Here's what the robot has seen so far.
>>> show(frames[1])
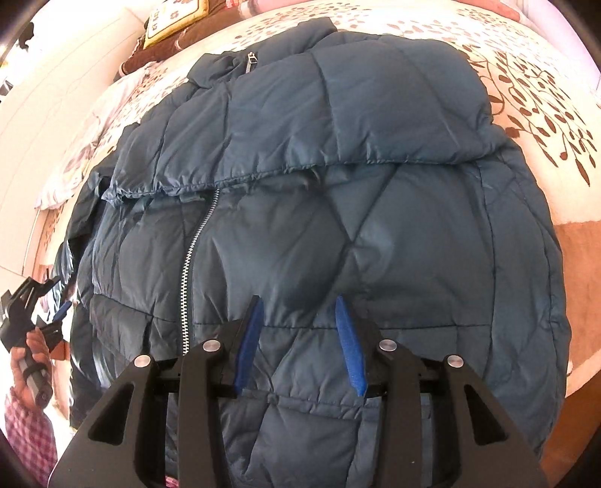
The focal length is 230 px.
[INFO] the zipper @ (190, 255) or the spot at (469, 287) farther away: The zipper @ (190, 255)
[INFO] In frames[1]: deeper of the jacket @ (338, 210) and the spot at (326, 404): The jacket @ (338, 210)
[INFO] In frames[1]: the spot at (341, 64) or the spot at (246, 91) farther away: The spot at (246, 91)
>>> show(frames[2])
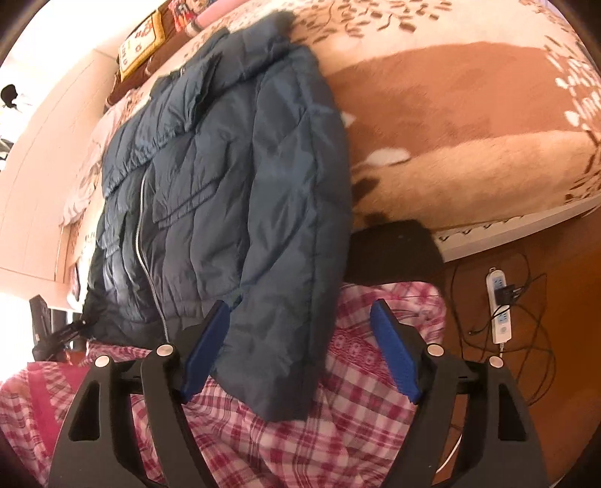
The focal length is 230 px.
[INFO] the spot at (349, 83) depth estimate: 19 cm
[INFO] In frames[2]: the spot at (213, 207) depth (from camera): 20 cm
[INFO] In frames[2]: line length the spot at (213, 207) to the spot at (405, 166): 17 cm
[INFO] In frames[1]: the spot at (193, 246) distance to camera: 17 cm
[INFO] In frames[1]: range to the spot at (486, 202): 12 cm
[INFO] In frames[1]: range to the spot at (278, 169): 16 cm
